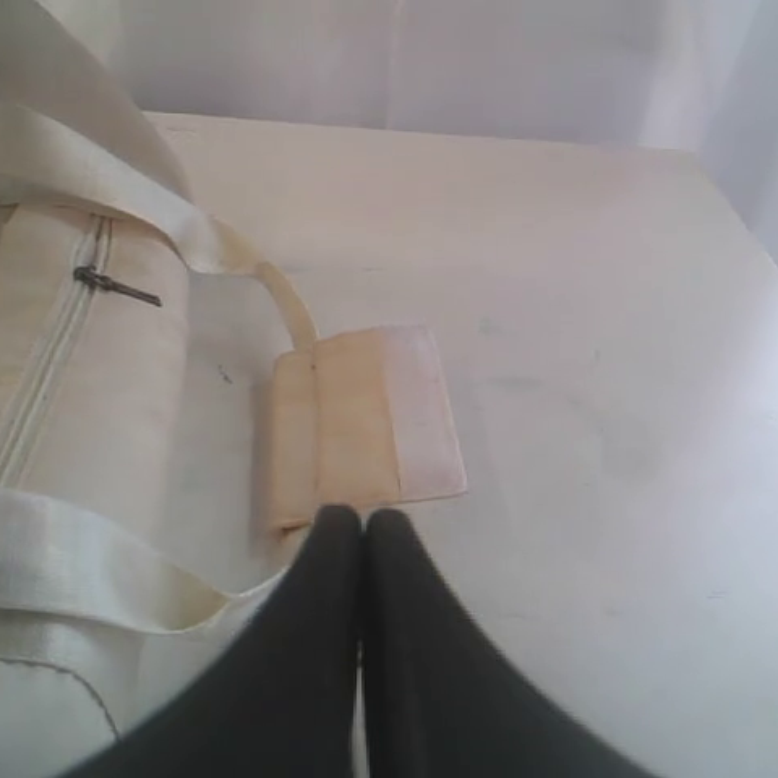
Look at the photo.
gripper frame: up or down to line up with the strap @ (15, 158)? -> up
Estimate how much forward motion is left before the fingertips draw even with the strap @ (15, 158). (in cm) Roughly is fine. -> ~26 centimeters
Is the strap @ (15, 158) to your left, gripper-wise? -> yes
